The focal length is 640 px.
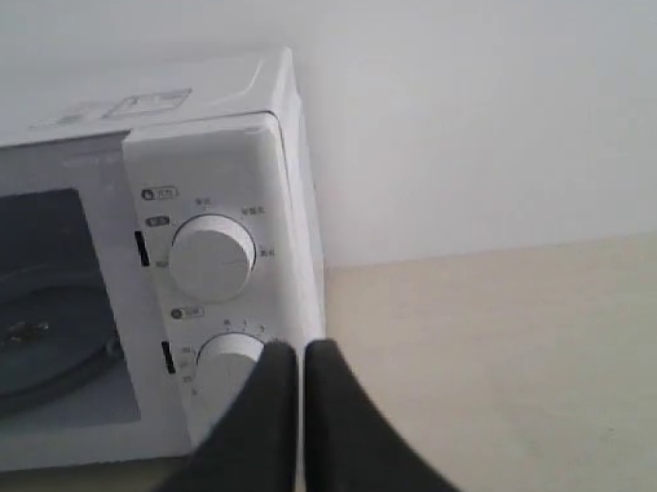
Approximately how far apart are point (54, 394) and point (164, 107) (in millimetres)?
233

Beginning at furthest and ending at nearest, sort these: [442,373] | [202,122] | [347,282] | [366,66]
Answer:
[347,282] > [366,66] > [442,373] > [202,122]

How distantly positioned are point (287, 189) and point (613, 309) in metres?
0.362

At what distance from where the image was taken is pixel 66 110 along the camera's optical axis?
0.406m

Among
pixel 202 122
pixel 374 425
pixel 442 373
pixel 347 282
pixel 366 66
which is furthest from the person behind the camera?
pixel 347 282

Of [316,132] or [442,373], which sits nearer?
[442,373]

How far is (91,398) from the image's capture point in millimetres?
457

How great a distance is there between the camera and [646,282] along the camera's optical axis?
0.600 metres

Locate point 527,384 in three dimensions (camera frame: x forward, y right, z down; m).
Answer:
(0.495, 0.149, 0.104)

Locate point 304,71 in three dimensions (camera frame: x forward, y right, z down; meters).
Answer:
(0.593, -0.023, -0.165)

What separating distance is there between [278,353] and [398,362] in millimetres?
442

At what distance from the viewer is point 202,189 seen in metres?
0.323

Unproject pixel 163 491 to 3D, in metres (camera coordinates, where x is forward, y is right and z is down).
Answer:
(0.070, -0.018, 0.027)

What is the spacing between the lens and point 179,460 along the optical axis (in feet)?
1.514

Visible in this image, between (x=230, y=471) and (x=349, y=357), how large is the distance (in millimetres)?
485

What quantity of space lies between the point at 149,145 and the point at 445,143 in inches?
14.89

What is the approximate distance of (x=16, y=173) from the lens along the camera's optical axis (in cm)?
34.8

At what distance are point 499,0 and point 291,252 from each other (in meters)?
0.358

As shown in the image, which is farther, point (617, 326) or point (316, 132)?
point (316, 132)

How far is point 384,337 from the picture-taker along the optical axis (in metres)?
0.575

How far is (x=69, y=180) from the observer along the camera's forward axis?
0.351 m

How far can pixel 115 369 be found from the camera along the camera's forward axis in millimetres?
481

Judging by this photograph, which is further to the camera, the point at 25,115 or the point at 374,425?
the point at 25,115
